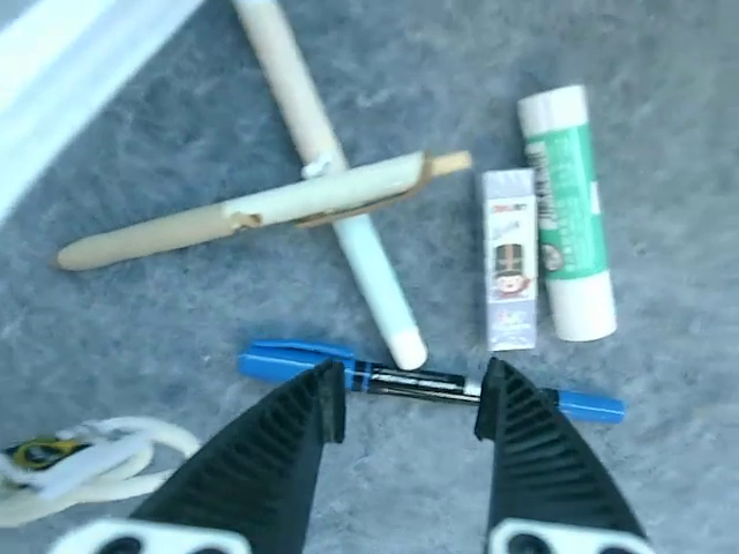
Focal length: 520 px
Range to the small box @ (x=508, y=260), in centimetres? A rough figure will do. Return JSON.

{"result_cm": 17}

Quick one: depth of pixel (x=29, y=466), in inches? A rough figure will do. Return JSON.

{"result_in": 7}

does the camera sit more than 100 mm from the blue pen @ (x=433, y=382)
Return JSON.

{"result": true}

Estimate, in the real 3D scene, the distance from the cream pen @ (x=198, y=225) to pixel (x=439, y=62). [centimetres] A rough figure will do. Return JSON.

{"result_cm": 10}

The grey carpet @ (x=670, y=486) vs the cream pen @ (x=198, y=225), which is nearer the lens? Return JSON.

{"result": "cream pen"}

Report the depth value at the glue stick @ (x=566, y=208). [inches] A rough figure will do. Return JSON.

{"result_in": 7}

